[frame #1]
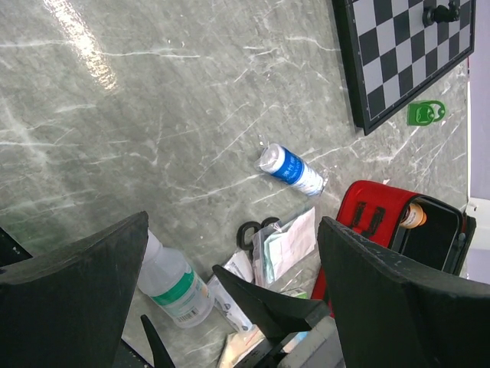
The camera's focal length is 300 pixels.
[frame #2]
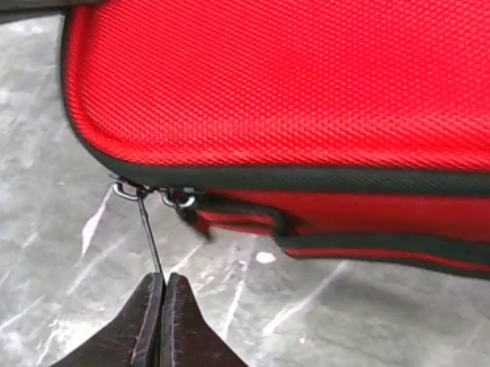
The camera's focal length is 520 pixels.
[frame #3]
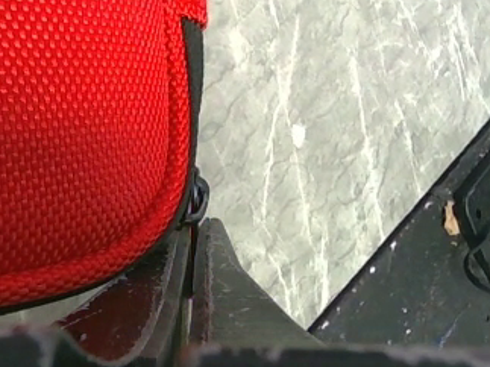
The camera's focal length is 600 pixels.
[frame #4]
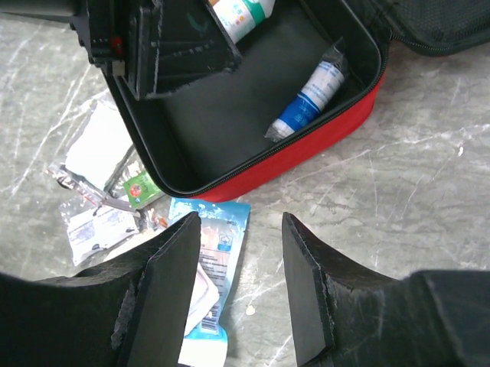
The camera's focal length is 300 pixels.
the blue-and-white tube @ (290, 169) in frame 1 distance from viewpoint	31.6cm
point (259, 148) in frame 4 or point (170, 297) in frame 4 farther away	point (259, 148) in frame 4
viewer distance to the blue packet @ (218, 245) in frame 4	32.4cm
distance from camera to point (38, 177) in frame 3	9.1cm
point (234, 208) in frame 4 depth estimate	33.2cm
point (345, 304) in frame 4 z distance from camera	5.0cm
